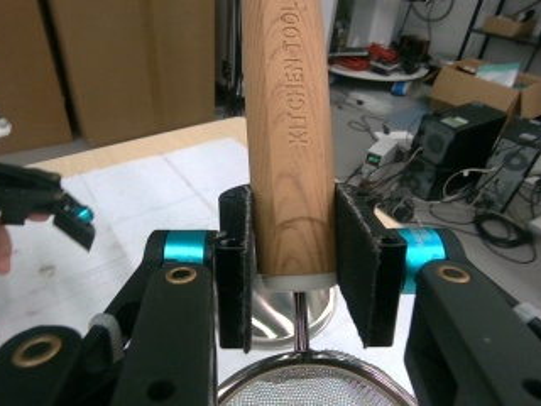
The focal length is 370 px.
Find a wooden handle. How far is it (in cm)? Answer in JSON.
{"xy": [283, 38], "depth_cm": 9.8}
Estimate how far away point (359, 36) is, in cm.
293.8
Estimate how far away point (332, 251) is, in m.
0.10
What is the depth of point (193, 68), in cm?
197.0
